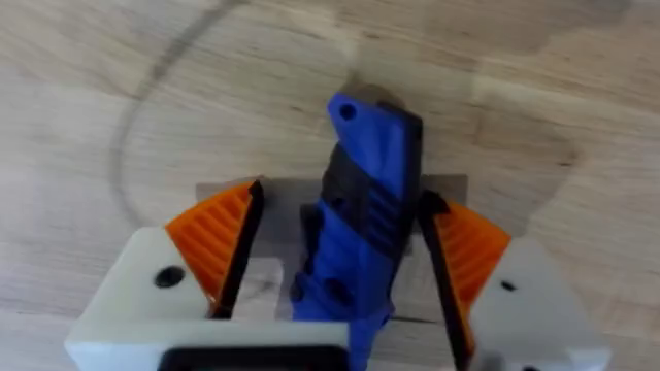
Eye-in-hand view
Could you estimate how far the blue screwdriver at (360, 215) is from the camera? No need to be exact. 167 millimetres
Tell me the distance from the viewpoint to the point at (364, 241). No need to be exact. 170 millimetres
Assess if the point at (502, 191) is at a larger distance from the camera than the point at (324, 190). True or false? true
